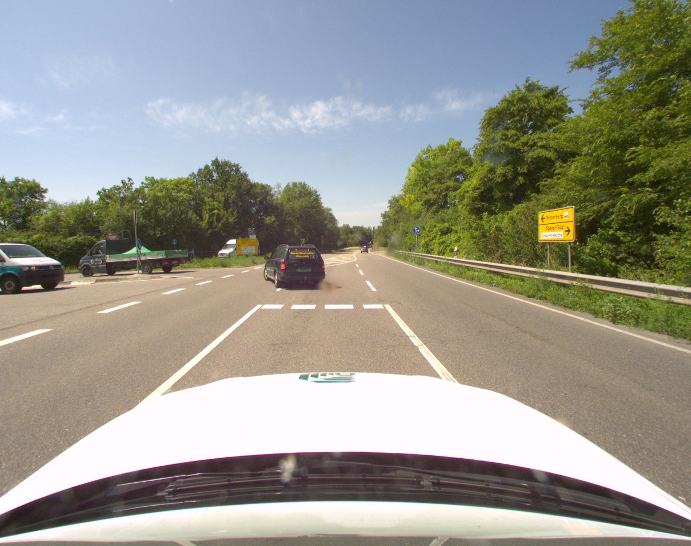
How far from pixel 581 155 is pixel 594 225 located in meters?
2.65

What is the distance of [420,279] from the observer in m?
14.6

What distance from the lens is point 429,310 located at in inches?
309

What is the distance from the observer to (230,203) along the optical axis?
5170cm

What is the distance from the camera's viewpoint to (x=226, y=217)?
150 ft

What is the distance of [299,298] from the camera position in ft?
31.6

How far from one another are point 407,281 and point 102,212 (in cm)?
3542

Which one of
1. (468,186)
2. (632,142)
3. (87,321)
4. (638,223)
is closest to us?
(87,321)

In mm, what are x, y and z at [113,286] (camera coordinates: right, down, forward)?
(-9337, 537, 13354)

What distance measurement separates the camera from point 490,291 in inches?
432

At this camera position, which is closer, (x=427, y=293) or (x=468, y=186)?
(x=427, y=293)

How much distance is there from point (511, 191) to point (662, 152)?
11554 millimetres

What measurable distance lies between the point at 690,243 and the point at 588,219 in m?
5.89

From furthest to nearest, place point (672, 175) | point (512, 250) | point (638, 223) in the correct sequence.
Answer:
point (512, 250), point (638, 223), point (672, 175)

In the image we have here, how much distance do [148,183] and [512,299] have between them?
47016 mm

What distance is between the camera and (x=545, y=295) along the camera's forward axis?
9229 mm

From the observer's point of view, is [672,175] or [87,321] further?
[672,175]

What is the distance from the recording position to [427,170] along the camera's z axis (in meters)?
35.7

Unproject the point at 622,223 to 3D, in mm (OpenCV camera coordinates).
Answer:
(7726, -1400, 10221)

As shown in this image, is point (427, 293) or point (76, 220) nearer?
point (427, 293)

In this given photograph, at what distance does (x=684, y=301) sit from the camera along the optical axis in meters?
5.91

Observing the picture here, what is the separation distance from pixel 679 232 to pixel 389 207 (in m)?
60.0

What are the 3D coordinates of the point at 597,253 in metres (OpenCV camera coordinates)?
(7.93, -0.64, 11.57)
